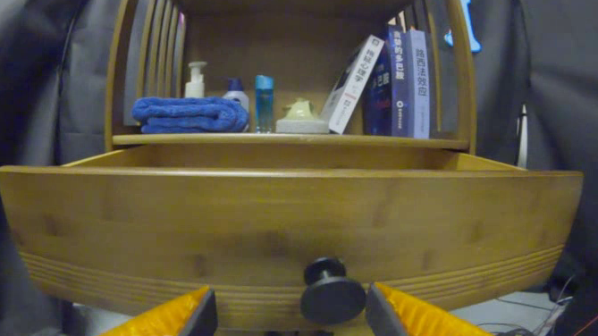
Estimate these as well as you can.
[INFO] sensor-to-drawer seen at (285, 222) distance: 14.7 cm
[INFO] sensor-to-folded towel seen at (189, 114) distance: 41.2 cm
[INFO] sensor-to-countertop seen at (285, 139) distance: 38.0 cm
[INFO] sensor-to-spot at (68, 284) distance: 14.4 cm
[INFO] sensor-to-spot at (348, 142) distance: 39.0 cm
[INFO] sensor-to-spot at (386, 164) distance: 41.4 cm
